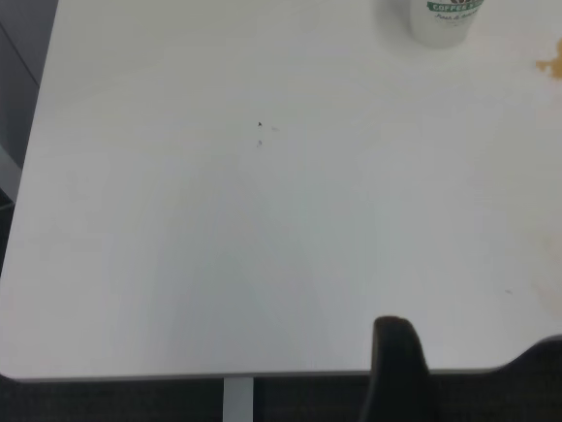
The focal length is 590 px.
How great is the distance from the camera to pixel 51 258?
520 millimetres

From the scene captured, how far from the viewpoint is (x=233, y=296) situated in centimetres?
49.5

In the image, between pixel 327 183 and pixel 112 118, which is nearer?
pixel 327 183

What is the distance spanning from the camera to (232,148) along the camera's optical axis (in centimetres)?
56.0

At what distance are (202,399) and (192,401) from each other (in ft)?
0.07

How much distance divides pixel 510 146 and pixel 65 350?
1.392 ft

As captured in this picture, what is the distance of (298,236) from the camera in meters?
0.52

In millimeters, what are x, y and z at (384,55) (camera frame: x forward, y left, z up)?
(600, -104, 156)

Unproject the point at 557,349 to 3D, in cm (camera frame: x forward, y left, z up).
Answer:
(122.0, -57.2, -28.7)

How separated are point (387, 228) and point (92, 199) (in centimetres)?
26.5

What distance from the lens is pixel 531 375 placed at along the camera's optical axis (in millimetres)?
1201

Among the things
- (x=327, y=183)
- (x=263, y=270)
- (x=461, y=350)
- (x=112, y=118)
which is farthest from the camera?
(x=112, y=118)

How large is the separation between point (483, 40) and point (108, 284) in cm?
43.1

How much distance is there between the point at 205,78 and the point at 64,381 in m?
0.31

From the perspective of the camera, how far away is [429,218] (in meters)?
0.52

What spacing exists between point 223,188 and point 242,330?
13.4 cm

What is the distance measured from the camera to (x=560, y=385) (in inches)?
46.84

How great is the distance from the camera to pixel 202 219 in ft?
1.73

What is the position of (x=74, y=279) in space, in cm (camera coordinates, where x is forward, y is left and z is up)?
(50.9, 17.5, -5.9)

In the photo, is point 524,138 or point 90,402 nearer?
point 524,138

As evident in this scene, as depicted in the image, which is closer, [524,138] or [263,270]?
[263,270]

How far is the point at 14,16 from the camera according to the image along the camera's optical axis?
2.351 feet

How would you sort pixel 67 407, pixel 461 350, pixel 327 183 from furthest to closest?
pixel 67 407
pixel 327 183
pixel 461 350
